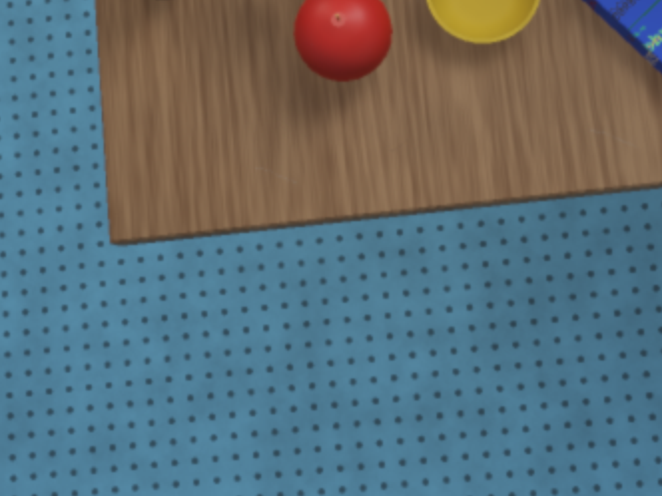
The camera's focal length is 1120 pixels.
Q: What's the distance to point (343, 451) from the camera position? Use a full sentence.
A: The depth of point (343, 451) is 146.0 cm.
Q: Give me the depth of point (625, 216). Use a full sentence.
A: From where the picture was taken, point (625, 216) is about 144.5 cm away.
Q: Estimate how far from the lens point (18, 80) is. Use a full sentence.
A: The distance from the camera to point (18, 80) is 155.1 cm.
